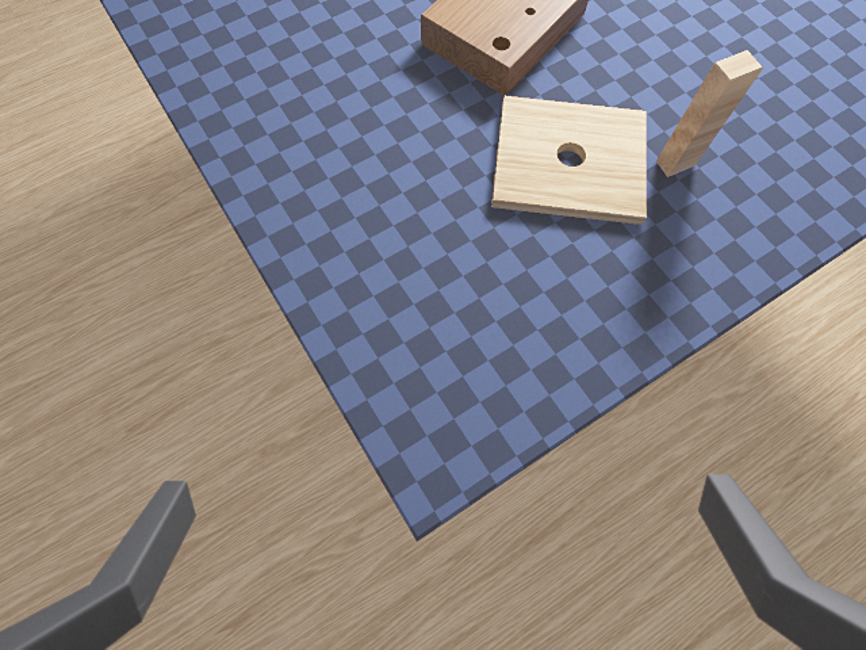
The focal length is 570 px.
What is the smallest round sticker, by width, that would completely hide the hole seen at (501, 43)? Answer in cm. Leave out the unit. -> 1.4
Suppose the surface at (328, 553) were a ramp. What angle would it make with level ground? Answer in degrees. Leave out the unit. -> 0
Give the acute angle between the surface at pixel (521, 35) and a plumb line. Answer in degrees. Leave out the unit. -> 90
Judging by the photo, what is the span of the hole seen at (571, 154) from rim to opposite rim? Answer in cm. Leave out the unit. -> 2.2
